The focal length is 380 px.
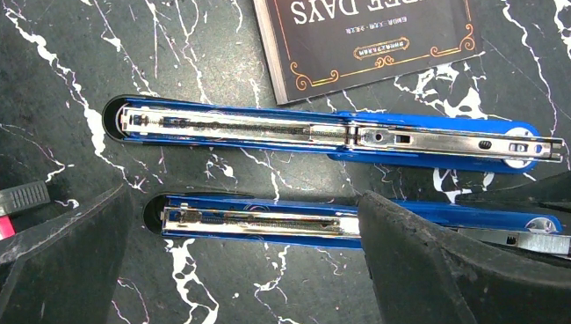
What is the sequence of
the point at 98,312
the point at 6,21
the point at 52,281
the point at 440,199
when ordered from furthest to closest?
the point at 440,199 > the point at 6,21 > the point at 98,312 > the point at 52,281

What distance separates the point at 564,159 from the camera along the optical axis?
0.29 meters

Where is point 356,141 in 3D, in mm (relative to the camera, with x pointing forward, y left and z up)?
(231, -42, 12)

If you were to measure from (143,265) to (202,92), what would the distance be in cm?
11.5

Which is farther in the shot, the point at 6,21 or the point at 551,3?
the point at 551,3

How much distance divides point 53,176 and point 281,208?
14.0 centimetres

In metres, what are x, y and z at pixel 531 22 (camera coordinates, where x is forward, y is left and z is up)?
(0.279, -0.173, 0.098)

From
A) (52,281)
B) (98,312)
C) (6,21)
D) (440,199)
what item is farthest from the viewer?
(440,199)

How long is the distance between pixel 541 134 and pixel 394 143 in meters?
0.13

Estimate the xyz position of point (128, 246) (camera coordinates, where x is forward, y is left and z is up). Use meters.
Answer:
(0.231, 0.098, -0.053)

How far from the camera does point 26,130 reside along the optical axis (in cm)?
21.1

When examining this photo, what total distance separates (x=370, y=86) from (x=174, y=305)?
0.19 m

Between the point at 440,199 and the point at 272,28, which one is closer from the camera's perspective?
the point at 272,28

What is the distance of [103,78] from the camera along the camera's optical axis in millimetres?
219

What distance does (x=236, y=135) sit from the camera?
0.22 meters

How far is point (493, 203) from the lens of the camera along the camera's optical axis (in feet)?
0.72

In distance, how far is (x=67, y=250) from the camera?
0.09 metres

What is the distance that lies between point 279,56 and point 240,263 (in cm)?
13.3

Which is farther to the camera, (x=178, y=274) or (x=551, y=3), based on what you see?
(x=551, y=3)

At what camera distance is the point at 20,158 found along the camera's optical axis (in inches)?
8.34

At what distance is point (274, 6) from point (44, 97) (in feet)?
0.48

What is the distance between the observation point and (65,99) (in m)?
0.21

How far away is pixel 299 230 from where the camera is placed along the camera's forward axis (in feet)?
0.75
